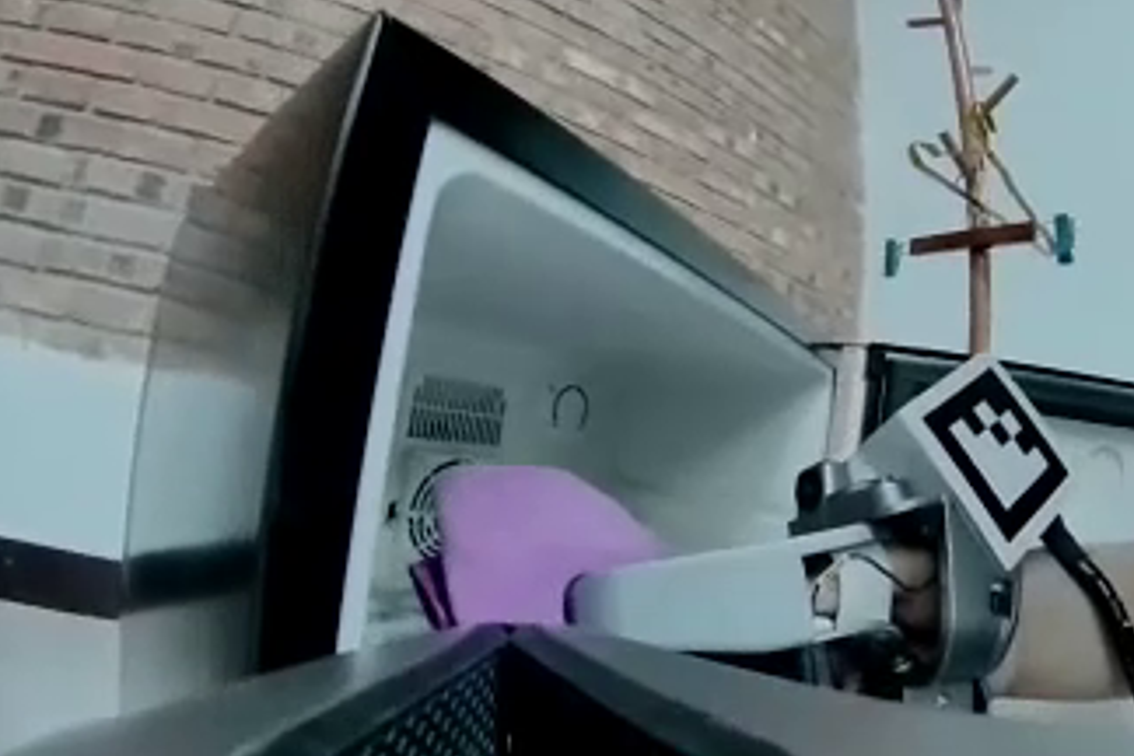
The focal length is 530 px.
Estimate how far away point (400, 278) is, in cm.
12.3
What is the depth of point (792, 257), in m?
1.226
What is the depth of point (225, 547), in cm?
12.6
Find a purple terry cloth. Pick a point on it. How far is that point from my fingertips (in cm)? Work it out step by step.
Where the fingertips would meet: pixel (543, 618), depth ≈ 11.0 cm
Purple terry cloth: pixel (519, 533), depth ≈ 18.4 cm
Forward = object depth - fingertip depth = 18.4 - 11.0 = 7.4 cm
Right of the fingertips ≈ -0.3 cm
Down from the fingertips ≈ 0.4 cm
Distance = sqrt(forward^2 + right^2 + down^2) = sqrt(7.4^2 + (-0.3)^2 + 0.4^2) = 7.4 cm
